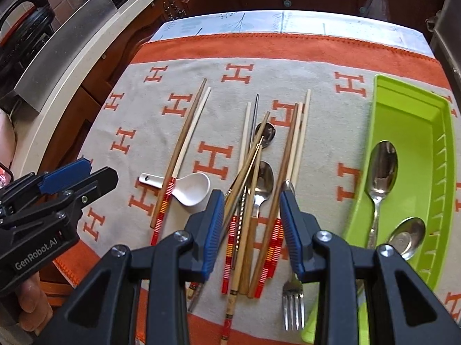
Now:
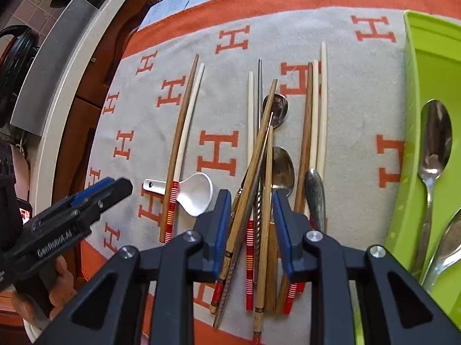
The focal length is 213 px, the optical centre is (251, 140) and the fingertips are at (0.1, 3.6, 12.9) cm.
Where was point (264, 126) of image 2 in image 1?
[255, 145]
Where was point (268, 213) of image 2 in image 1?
[250, 210]
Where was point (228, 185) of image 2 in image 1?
[220, 186]
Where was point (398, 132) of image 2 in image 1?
[355, 162]
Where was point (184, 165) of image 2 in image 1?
[182, 166]
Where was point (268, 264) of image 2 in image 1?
[246, 251]
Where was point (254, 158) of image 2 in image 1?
[244, 168]
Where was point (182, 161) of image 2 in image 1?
[181, 162]
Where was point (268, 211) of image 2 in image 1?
[251, 208]
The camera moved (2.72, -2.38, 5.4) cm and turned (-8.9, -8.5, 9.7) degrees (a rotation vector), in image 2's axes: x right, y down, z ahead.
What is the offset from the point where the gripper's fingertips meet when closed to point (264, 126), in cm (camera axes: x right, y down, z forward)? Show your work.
Same point in image 1: (255, 145)
Lens distortion: small
With the camera's turn undone = (255, 145) rotated by (8.9, 8.5, -9.7) degrees = (285, 108)
Shift in x = 285 - 264 = 21 px
Pixels from centre = 285 - 251 = 34 px
Depth = (focal length * move right - pixels from centre * move ahead) / shift = (213 * 2.72 - 34 * 5.4) / 21 = (579.36 - 183.6) / 21 = 395.76 / 21 = 18.8 cm
Right of the camera = (x - centre x) * depth / focal length = (264 - 251) * 18.8 / 213 = 1.1 cm
Down from the camera = (y - centre y) * depth / focal length = (126 - 140) * 18.8 / 213 = -1.2 cm
From the fingertips = (right, down, depth) - fingertips = (1.1, -1.2, 18.8) - (0.1, 3.6, 12.9) = (1.0, -4.8, 5.9) cm
Between the fingers? no
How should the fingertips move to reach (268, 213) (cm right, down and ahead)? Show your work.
Same point in image 1: (250, 210)
Lens distortion: small
With the camera's turn undone = (250, 210) rotated by (8.9, 8.5, -9.7) degrees = (290, 172)
Shift in y = 172 - 213 = -41 px
Pixels from centre = 172 - 140 = 32 px
Depth = (focal length * move down - pixels from centre * move ahead) / shift = (213 * (-2.38) - 32 * 5.4) / (-41) = (-506.94 - 172.8) / (-41) = -679.74 / (-41) = 16.6 cm
Right of the camera: about 1.4 cm
Down from the camera: about 5.9 cm
From the fingertips = (right, down, depth) - fingertips = (1.4, 5.9, 16.6) - (0.1, 3.6, 12.9) = (1.3, 2.3, 3.7) cm
Between the fingers? no
